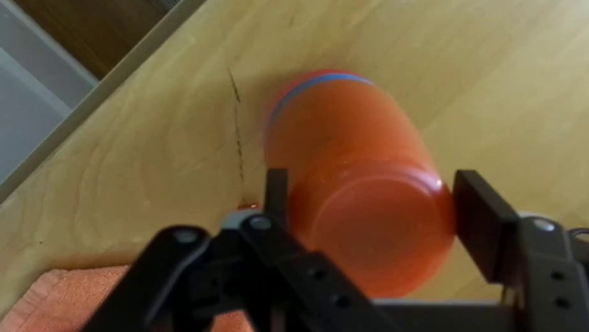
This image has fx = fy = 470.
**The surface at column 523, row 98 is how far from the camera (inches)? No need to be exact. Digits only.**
12

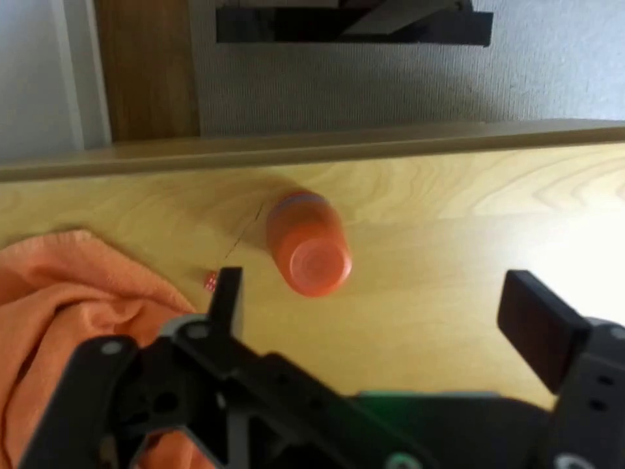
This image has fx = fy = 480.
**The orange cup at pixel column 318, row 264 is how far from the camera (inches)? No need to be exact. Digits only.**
15

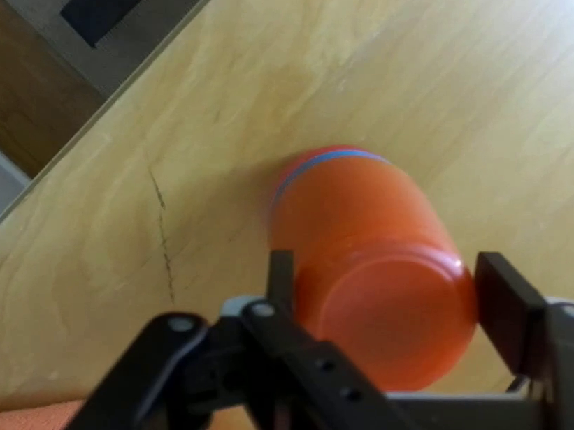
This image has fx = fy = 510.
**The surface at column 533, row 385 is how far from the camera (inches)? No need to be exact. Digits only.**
5

